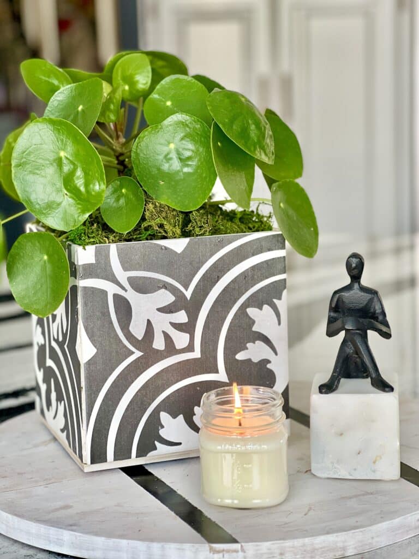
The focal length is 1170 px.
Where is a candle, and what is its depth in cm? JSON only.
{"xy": [243, 447], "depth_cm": 94.2}
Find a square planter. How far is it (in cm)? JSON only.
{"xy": [159, 343], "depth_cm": 103.9}
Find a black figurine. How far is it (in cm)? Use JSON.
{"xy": [356, 326], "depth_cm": 100.9}
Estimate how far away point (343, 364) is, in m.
1.011
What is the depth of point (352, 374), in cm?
102.1
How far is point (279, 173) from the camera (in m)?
1.089
